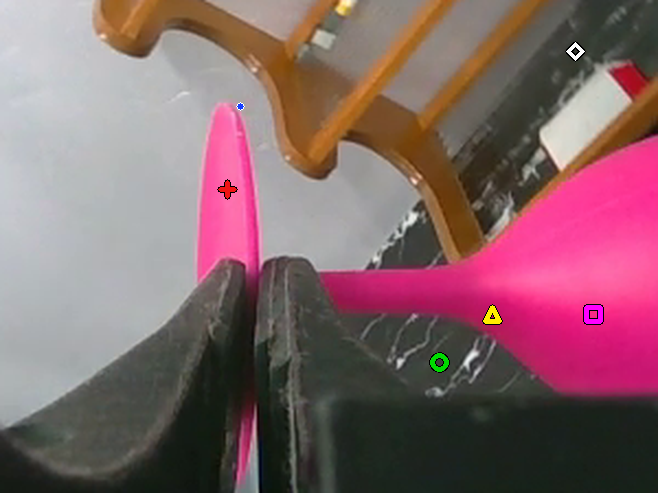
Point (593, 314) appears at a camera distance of 6.9 in.
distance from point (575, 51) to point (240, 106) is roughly 10.2 in
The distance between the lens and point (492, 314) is 7.1 in.
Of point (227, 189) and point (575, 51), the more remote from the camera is point (575, 51).
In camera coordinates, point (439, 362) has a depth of 25.3 in.
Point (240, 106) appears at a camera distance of 27.0 in.
